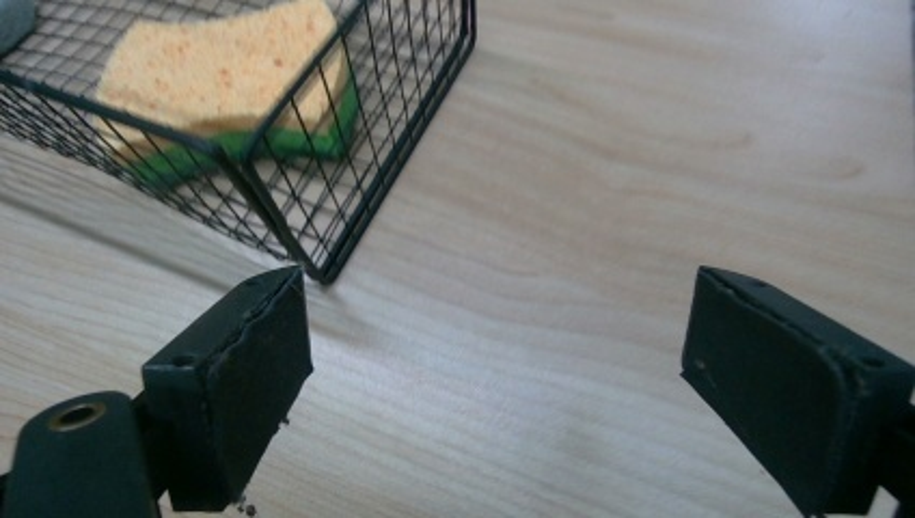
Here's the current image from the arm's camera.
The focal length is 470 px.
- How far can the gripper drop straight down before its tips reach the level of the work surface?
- The drop is 5.5cm.
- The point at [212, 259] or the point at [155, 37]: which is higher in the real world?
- The point at [155, 37] is higher.
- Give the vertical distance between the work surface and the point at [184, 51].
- It's 3.0cm up.
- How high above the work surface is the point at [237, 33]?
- It's 3.0cm up.
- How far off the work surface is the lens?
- The camera is at 15.8cm.
